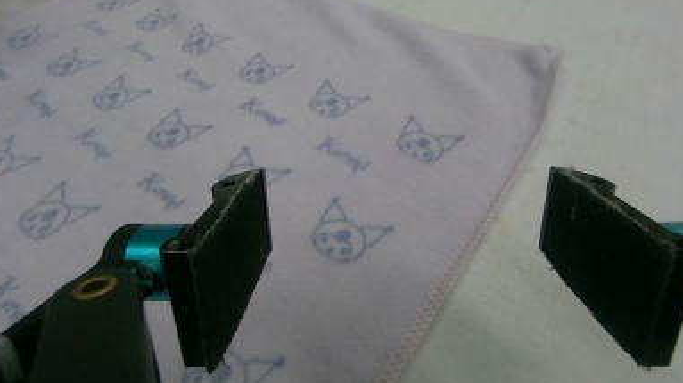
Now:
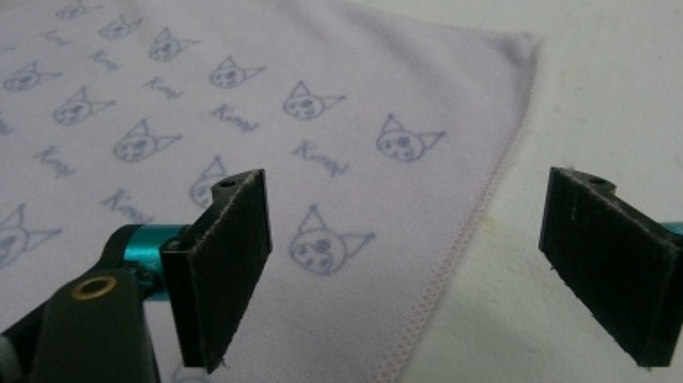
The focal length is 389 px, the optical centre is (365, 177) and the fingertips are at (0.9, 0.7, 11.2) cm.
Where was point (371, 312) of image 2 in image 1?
[387, 299]
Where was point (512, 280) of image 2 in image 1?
[521, 278]
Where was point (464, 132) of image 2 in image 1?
[482, 137]
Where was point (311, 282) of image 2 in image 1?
[330, 268]
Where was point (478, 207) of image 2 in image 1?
[492, 208]
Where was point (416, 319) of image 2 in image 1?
[429, 308]
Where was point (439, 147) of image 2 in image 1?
[457, 150]
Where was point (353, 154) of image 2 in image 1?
[375, 152]
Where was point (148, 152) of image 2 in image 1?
[181, 139]
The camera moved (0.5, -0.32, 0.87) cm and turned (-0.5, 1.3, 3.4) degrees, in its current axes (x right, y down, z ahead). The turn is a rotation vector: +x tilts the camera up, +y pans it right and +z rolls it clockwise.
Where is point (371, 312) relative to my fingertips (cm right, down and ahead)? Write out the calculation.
Same point in image 1: (387, 299)
Lens distortion: small
With the camera's turn undone = (387, 299) rotated by (0.5, -1.3, -3.4) degrees = (385, 294)
Parallax in y = 294 - 312 = -18 px
Pixels from centre = 294 - 177 = 117 px
Depth = (focal length * move down - pixels from centre * move ahead) / parallax = (389 * (-0.32) - 117 * 0.87) / (-18) = (-124.48 - 101.79) / (-18) = -226.27 / (-18) = 12.6 cm
Right of the camera = (x - centre x) * depth / focal length = (371 - 365) * 12.6 / 389 = 0.2 cm
Down from the camera = (y - centre y) * depth / focal length = (312 - 177) * 12.6 / 389 = 4.4 cm
From the fingertips = (right, down, depth) - fingertips = (0.2, 4.4, 12.6) - (0.9, 0.7, 11.2) = (-0.7, 3.7, 1.4) cm
Between the fingers? no
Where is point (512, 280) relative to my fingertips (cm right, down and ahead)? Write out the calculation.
Same point in image 1: (521, 278)
Lens distortion: small
With the camera's turn undone = (521, 278) rotated by (0.5, -1.3, -3.4) degrees = (516, 264)
Parallax in y = 264 - 280 = -16 px
Pixels from centre = 264 - 177 = 87 px
Depth = (focal length * move down - pixels from centre * move ahead) / parallax = (389 * (-0.32) - 87 * 0.87) / (-16) = (-124.48 - 75.69) / (-16) = -200.17 / (-16) = 12.5 cm
Right of the camera = (x - centre x) * depth / focal length = (512 - 365) * 12.5 / 389 = 4.7 cm
Down from the camera = (y - centre y) * depth / focal length = (280 - 177) * 12.5 / 389 = 3.3 cm
From the fingertips = (right, down, depth) - fingertips = (4.7, 3.3, 12.5) - (0.9, 0.7, 11.2) = (3.8, 2.6, 1.3) cm
Between the fingers? no
